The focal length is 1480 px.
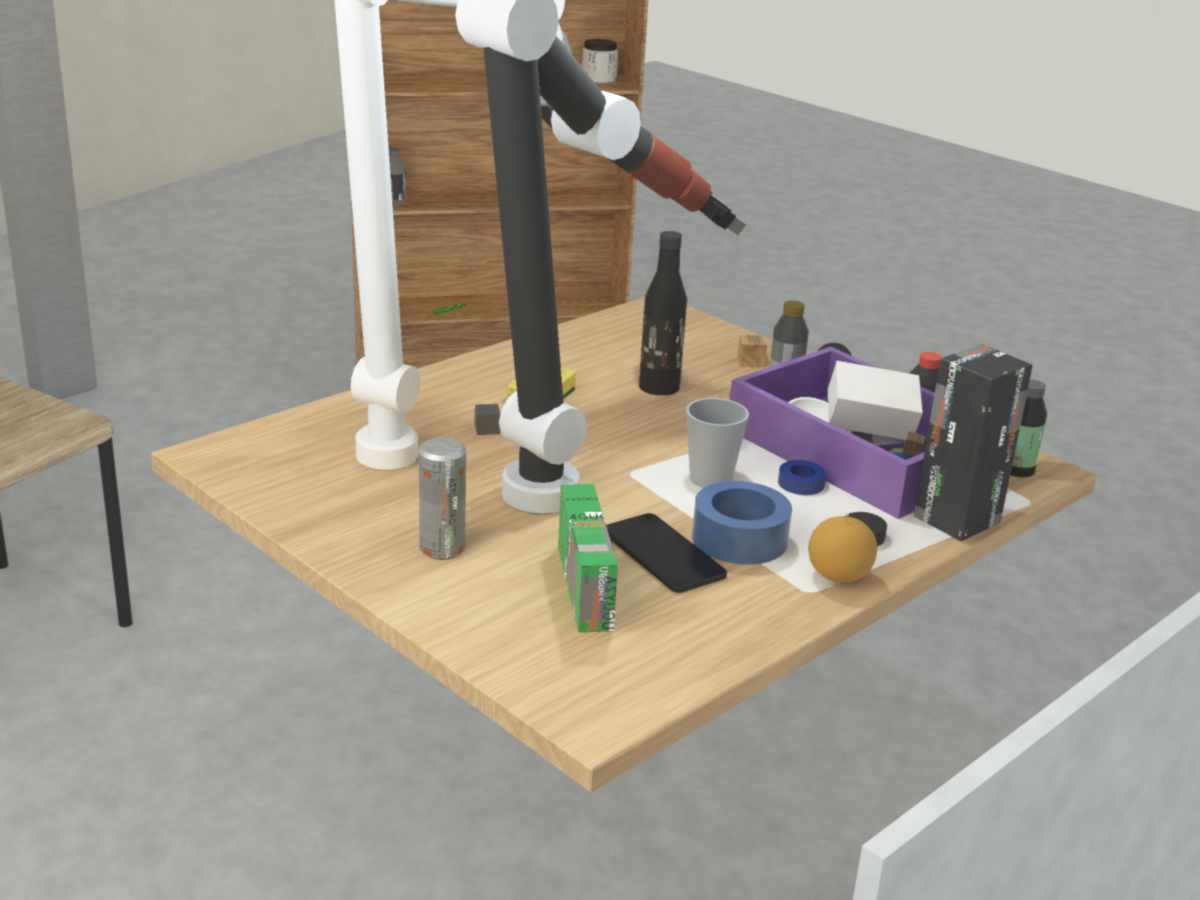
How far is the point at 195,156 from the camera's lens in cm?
569.7

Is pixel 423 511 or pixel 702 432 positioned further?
pixel 702 432

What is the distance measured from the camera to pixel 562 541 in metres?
1.685

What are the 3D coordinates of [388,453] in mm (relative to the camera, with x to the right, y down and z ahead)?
(-265, 4, 1856)

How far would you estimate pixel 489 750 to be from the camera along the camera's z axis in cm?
274.7

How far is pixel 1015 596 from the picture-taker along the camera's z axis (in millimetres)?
3319

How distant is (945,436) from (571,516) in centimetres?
47.2

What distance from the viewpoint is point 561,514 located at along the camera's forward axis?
5.538 feet

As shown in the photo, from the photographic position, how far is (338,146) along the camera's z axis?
6.174 metres

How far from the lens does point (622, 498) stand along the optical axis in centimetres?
184.0

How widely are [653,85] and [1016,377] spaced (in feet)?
19.521

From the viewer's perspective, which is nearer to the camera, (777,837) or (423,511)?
(423,511)

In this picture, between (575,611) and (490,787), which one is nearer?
(575,611)

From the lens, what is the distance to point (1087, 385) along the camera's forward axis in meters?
4.380

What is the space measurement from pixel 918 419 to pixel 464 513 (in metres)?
0.611

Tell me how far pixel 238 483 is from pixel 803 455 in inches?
28.27

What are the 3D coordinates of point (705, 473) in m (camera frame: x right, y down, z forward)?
(0.133, 0.030, 1.859)
